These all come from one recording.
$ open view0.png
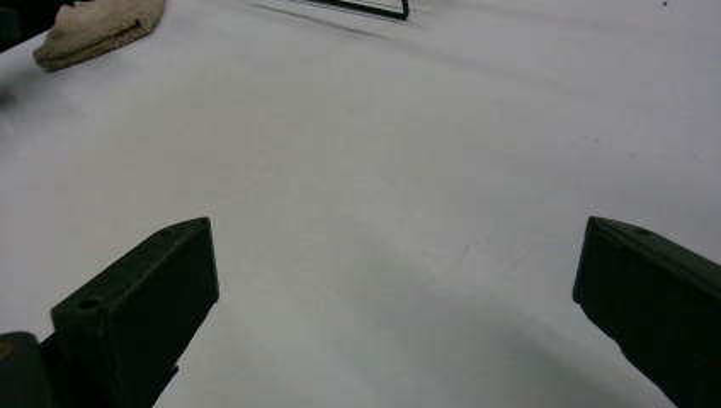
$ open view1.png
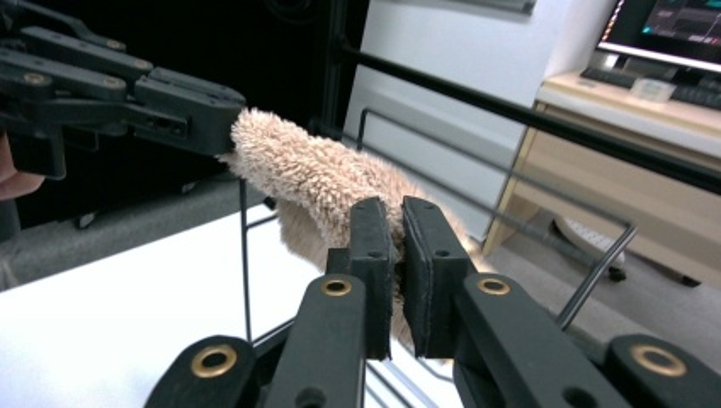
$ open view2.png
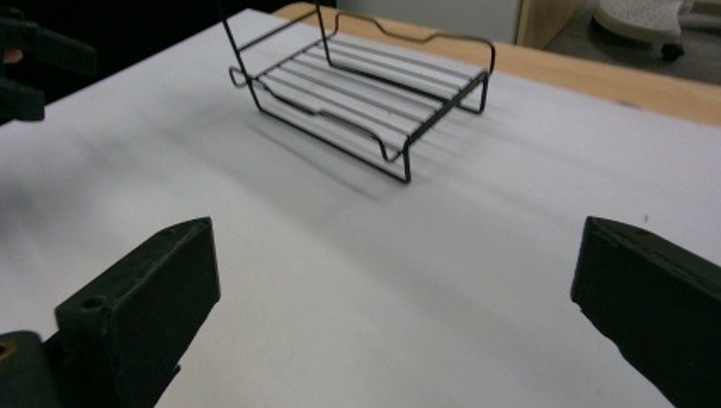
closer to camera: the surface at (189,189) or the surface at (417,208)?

The surface at (417,208)

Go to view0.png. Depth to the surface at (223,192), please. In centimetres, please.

20.3 cm

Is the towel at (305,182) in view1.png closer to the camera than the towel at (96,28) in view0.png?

Yes

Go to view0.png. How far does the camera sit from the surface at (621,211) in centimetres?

14.1 cm

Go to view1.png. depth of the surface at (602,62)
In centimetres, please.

137.0 cm

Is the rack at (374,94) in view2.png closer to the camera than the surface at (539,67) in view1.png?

Yes

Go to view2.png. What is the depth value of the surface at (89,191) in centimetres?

33.7 cm

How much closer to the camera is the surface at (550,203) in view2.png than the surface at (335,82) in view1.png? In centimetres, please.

122.6 cm

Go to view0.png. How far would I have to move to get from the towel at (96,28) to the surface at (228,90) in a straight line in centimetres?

22.2 cm

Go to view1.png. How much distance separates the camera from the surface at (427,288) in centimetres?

7.7 cm

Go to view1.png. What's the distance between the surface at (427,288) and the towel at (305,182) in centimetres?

6.3 cm

